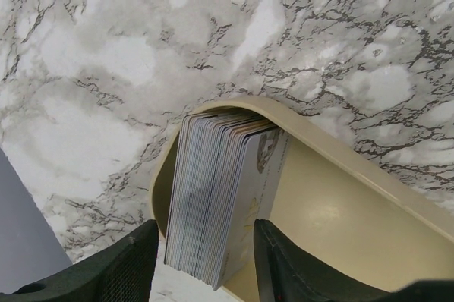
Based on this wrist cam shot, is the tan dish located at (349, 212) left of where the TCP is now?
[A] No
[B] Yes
[A]
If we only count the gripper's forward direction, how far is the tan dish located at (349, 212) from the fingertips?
1.2 in.
